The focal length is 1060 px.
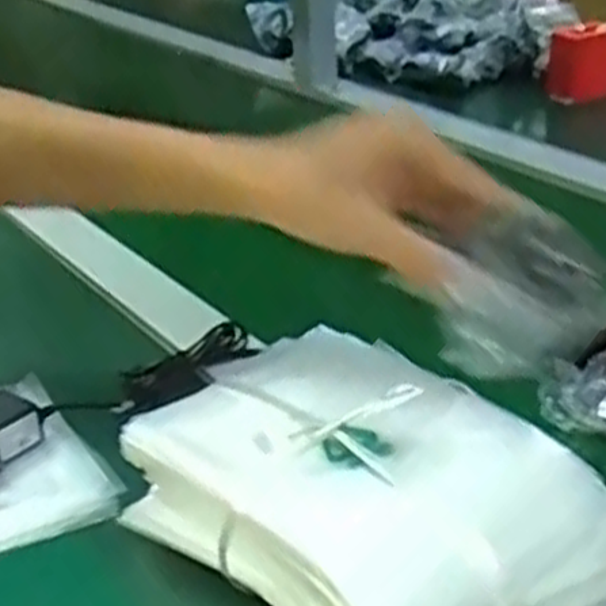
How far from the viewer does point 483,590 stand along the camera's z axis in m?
0.47

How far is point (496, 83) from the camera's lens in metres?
1.37

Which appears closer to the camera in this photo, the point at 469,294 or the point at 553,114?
the point at 469,294

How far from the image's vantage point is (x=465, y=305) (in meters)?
0.54

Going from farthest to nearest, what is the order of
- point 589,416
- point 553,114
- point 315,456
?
point 553,114 → point 589,416 → point 315,456

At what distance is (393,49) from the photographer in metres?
1.38

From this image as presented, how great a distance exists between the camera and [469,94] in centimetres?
132.5

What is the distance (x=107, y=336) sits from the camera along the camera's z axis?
964 millimetres

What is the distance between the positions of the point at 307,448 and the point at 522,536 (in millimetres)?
110

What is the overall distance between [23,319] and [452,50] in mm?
702

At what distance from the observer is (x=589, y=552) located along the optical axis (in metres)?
0.49

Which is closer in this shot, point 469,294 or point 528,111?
point 469,294

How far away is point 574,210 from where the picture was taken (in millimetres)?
878

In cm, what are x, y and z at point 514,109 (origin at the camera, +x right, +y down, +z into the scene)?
(27.4, -25.2, 138.3)

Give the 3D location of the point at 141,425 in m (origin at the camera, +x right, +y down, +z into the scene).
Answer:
(-0.086, 0.065, 0.562)

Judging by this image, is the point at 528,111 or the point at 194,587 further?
the point at 528,111

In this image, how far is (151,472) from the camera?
22.48 inches

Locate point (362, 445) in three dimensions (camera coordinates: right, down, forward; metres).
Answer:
(0.030, 0.072, 0.534)

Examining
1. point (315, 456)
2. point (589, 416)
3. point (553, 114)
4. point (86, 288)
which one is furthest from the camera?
point (553, 114)

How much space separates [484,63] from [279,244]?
2.584 feet

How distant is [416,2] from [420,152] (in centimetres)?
94.7

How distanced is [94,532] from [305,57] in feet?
2.99

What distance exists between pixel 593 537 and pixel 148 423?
231 mm
